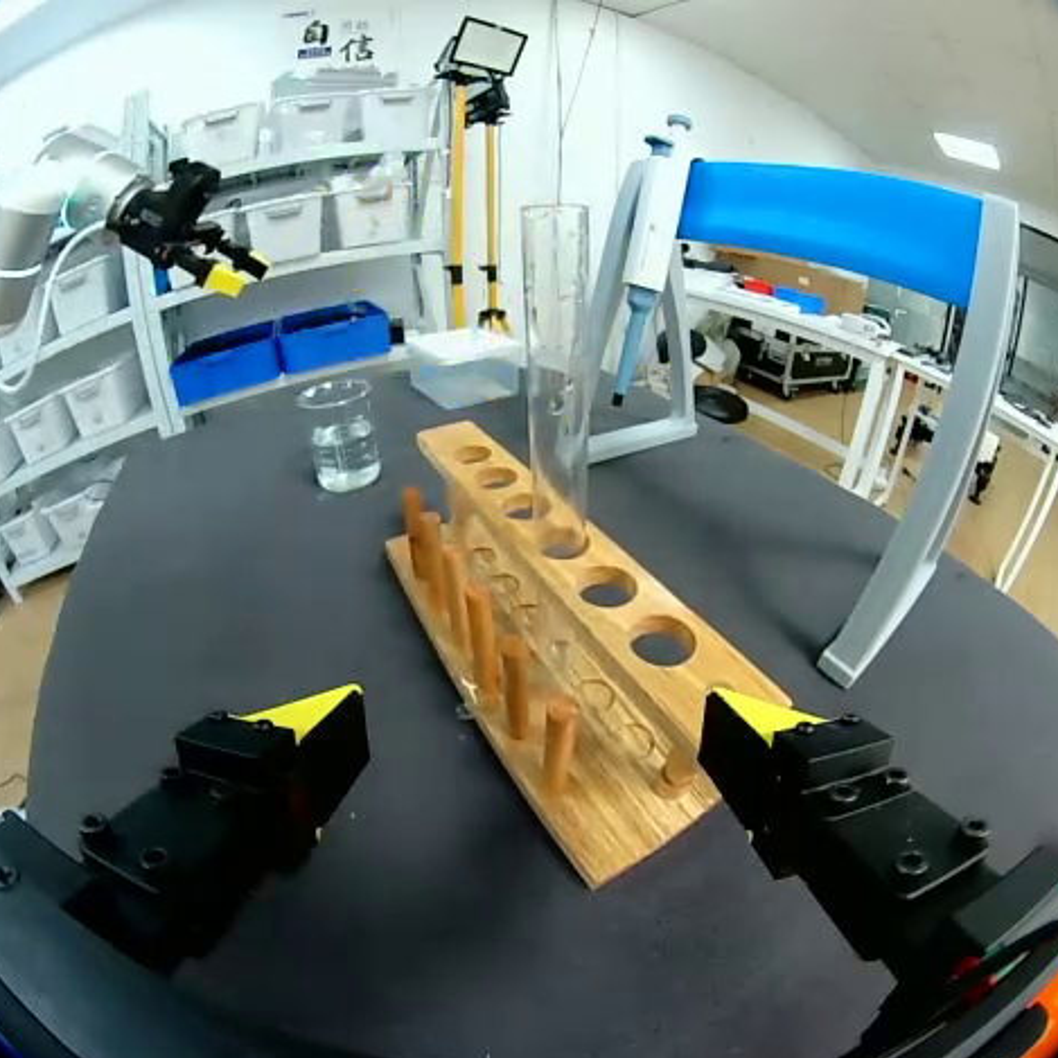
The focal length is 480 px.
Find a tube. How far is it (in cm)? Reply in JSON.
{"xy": [556, 231], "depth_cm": 11.5}
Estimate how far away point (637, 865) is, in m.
0.15
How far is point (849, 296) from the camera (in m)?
2.53
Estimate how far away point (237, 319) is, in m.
1.72
